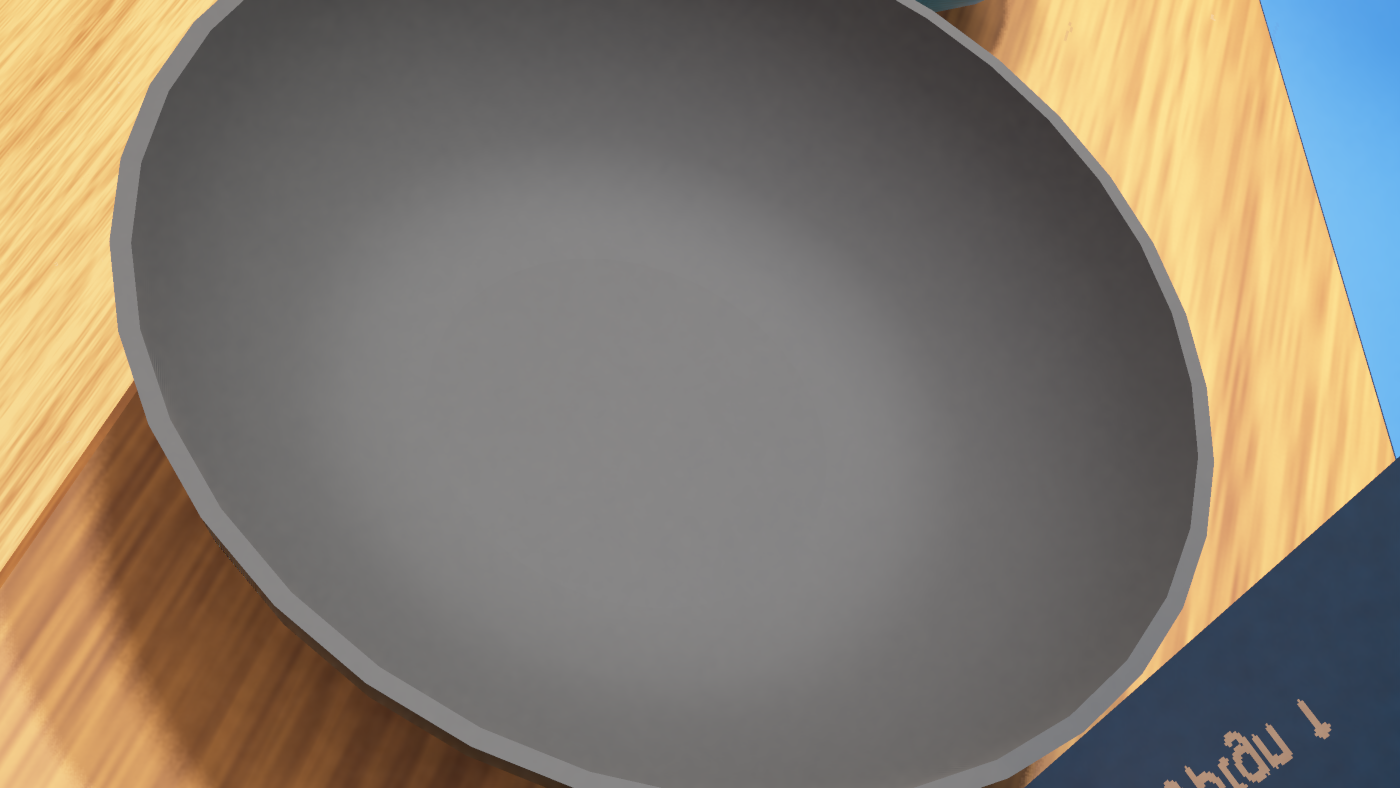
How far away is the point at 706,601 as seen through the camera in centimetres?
31.0

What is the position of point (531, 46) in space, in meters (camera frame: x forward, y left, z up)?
(0.347, 0.032, 0.066)

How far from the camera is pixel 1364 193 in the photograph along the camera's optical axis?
43.7cm

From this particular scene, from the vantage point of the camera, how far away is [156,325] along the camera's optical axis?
27.0 centimetres

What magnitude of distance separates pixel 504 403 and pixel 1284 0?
261mm

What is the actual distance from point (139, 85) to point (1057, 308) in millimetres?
958

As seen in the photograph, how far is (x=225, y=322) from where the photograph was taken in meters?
0.293

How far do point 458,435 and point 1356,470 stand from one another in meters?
0.192

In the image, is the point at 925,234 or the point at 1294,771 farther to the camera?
the point at 925,234

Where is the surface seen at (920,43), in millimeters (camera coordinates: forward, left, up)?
(352, -42, 67)

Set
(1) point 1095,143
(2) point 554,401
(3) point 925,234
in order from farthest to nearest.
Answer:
(1) point 1095,143 > (3) point 925,234 > (2) point 554,401

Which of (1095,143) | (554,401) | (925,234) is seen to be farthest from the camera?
(1095,143)

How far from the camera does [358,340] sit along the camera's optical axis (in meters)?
0.317

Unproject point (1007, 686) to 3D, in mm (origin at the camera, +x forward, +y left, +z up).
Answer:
(292, -49, -47)

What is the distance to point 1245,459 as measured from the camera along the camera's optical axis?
375 millimetres

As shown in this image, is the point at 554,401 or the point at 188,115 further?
the point at 554,401

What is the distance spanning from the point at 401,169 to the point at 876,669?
12.3 centimetres

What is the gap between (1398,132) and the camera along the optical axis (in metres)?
0.456

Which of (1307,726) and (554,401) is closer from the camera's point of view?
(1307,726)

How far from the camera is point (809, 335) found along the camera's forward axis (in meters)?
0.351

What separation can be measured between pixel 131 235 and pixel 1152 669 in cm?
19.5

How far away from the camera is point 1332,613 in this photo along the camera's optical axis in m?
0.202

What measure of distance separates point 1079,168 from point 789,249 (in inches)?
2.26
